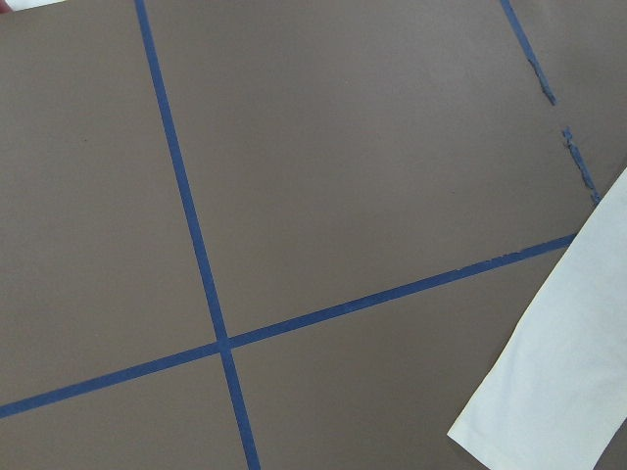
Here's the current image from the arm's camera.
Give me the range from the camera to point (24, 127). (in cm)
44.7

What's the depth of point (30, 116) in this frame? (in cm)
45.1

Does point (156, 150) fall at a range of less than 20 cm from the camera? (Y/N)
N

At what distance from the camera does point (277, 72) appear? (in cm)
48.0

